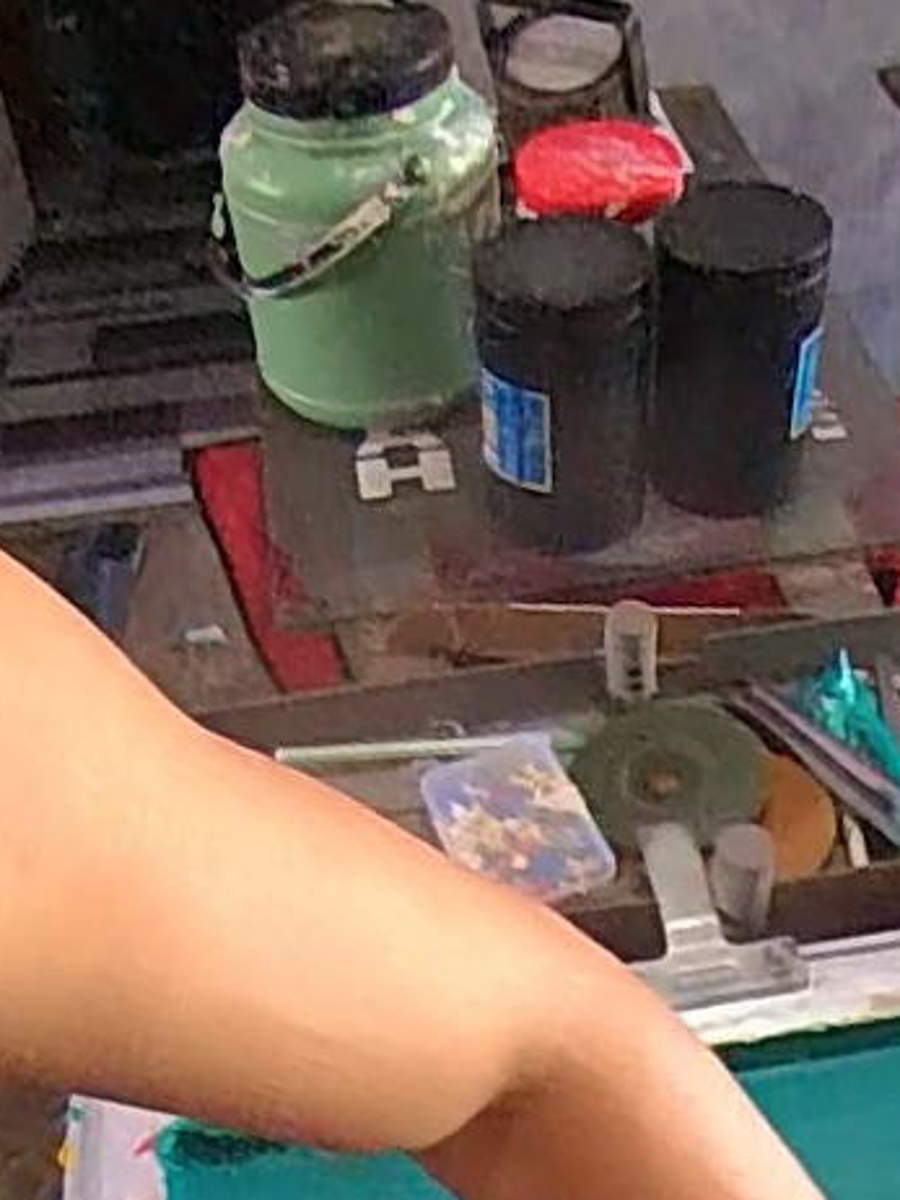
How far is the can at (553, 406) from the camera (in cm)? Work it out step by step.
Edge pixels: (564, 216), (564, 553)
Actual size ≈ 19.1 cm
Apparent size = 553 − 216 = 337 px
Focal length ≈ 1480 px
Depth = focal length × actual size / apparent size = 1480 × 19.1 / 337 = 83.9 cm
